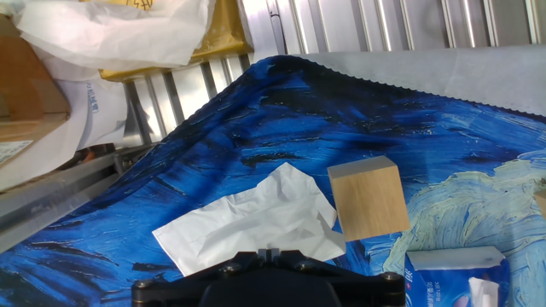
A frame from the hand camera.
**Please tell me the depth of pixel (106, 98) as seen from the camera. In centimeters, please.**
38.9cm

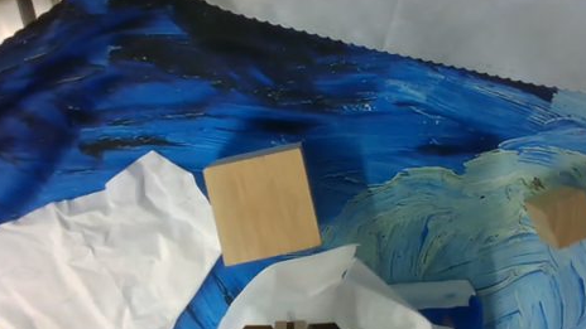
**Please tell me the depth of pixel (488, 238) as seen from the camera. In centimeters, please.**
39.3cm

